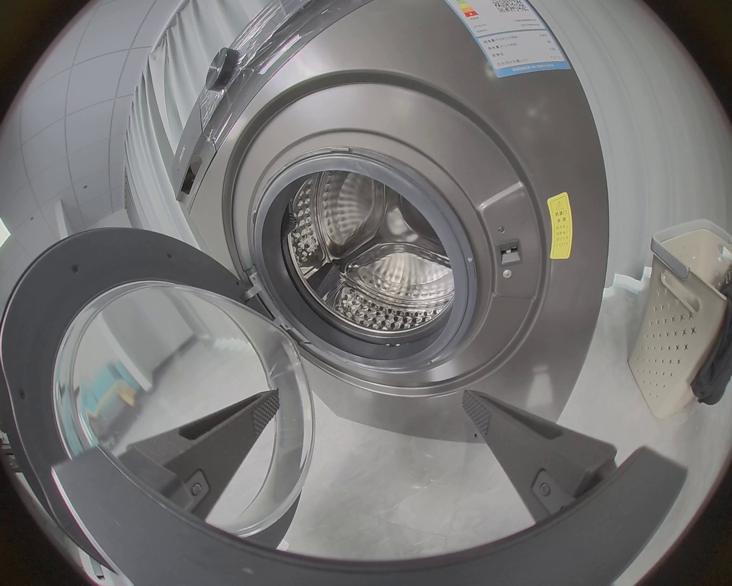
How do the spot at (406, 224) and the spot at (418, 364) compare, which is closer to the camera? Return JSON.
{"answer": "spot at (418, 364)"}
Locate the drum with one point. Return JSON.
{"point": [373, 267]}
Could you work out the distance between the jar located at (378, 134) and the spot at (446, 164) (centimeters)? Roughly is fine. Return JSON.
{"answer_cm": null}
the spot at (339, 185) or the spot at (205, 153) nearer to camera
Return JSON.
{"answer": "spot at (205, 153)"}
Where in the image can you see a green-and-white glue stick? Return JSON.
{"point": null}
